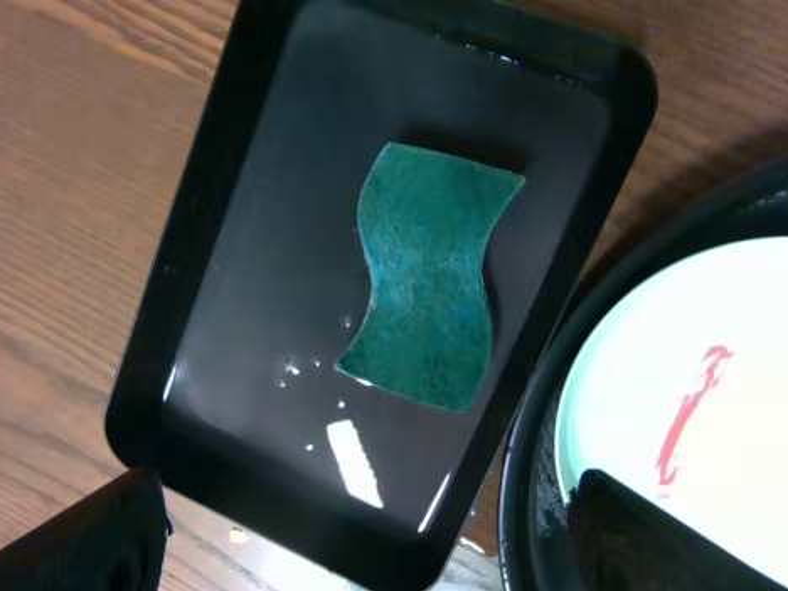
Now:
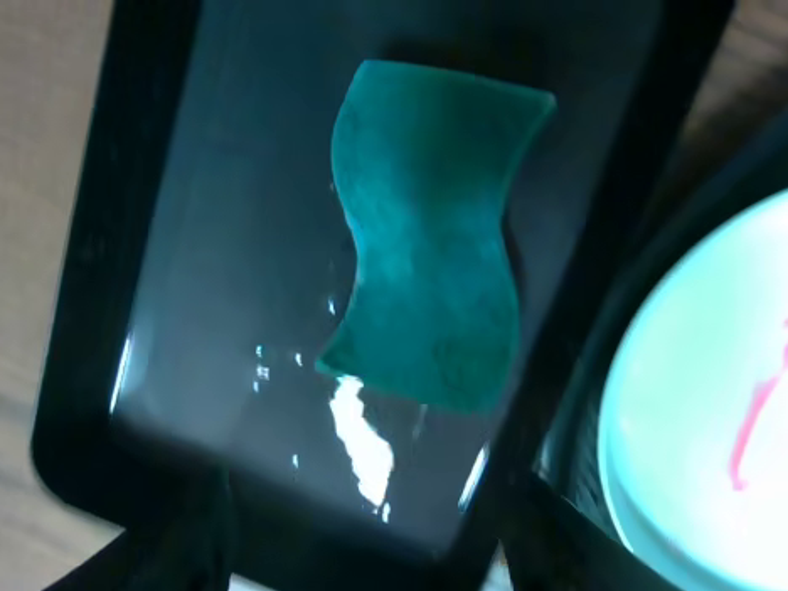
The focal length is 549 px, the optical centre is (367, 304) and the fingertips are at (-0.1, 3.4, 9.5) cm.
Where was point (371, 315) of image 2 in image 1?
[379, 331]
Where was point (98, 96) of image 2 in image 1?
[188, 161]
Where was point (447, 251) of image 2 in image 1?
[440, 286]
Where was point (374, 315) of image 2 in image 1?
[381, 331]
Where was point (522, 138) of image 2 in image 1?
[499, 208]
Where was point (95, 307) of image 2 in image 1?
[163, 316]
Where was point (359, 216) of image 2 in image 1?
[375, 255]
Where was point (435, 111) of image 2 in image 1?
[436, 183]
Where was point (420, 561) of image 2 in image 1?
[405, 535]
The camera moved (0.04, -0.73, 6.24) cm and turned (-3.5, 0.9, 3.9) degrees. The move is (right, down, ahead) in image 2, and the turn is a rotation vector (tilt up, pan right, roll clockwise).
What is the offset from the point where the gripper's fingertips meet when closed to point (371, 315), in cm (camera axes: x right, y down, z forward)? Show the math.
In image 1: (379, 331)
Lens distortion: small
Corrected for the turn = (379, 331) rotated by (3.5, -0.9, -3.9) degrees = (371, 297)
Disparity in y = 297 − 315 = -18 px
Pixels from centre = 297 − 304 = -7 px
Depth = (focal length × move down − pixels from centre × move ahead) / disparity = (549 × (-0.73) − (-7) × 6.24) / (-18) = (-400.77 − (-43.68)) / (-18) = -357.09 / (-18) = 19.8 cm
Right of the camera = (x − centre x) × depth / focal length = (371 − 367) × 19.8 / 549 = 0.1 cm
Down from the camera = (y − centre y) × depth / focal length = (315 − 304) × 19.8 / 549 = 0.4 cm
Offset = (right, down, depth) − fingertips = (0.1, 0.4, 19.8) − (-0.1, 3.4, 9.5) = (0.2, -3.0, 10.3) cm
Between the fingers? no
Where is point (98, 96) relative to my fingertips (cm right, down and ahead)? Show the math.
In image 1: (188, 161)
Lens distortion: small
Corrected for the turn = (188, 161) rotated by (3.5, -0.9, -3.9) degrees = (164, 137)
Disparity in x = 164 − 98 = 66 px
Pixels from centre = 164 − 367 = -203 px
Depth = (focal length × move right − pixels from centre × move ahead) / disparity = (549 × 0.04 − (-203) × 6.24) / 66 = (21.96 − (-1266.72)) / 66 = 1288.68 / 66 = 19.5 cm
Right of the camera = (x − centre x) × depth / focal length = (98 − 367) × 19.5 / 549 = -9.6 cm
Down from the camera = (y − centre y) × depth / focal length = (96 − 304) × 19.5 / 549 = -7.4 cm
Offset = (right, down, depth) − fingertips = (-9.6, -7.4, 19.5) − (-0.1, 3.4, 9.5) = (-9.5, -10.8, 10.0) cm
Between the fingers? no
